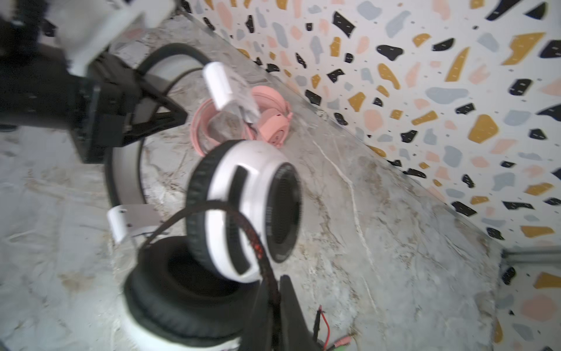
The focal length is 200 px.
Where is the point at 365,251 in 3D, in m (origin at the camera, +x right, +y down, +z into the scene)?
(0.203, 0.166, 0.447)

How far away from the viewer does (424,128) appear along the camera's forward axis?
1.494ft

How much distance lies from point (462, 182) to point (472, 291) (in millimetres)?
238

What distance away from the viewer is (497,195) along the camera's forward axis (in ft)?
1.498

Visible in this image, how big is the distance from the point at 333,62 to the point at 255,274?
0.495 meters

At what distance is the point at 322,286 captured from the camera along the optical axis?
0.406m

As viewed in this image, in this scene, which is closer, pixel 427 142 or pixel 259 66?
pixel 427 142

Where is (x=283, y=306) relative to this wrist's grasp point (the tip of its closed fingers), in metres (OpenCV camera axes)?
(0.004, -0.004, -0.022)

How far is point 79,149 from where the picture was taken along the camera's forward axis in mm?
157

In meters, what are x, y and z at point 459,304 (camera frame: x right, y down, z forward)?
(0.412, 0.275, 0.442)

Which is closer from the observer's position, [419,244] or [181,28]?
[419,244]

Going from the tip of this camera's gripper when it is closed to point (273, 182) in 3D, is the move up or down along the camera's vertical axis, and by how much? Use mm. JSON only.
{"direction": "up", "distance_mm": 46}

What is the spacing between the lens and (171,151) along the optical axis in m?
0.453

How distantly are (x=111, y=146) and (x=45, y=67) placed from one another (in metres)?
0.057

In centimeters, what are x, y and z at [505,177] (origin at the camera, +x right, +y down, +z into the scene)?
(49.1, 0.7, 42.3)

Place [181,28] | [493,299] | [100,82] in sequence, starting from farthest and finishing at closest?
[181,28] → [493,299] → [100,82]

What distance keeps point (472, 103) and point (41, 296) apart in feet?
2.708

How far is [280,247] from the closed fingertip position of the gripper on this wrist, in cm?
4.0

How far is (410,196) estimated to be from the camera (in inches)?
20.54

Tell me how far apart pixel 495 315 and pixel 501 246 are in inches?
7.12

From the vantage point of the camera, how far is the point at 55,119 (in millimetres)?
146

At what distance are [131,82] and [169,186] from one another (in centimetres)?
30.9

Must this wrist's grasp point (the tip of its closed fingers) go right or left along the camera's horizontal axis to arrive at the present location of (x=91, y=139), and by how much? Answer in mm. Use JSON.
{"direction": "left", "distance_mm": 137}

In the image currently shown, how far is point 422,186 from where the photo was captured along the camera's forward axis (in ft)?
1.849

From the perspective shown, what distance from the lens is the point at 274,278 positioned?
8.2 cm

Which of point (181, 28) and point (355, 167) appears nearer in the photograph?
point (355, 167)

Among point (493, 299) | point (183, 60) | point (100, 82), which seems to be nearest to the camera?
point (100, 82)
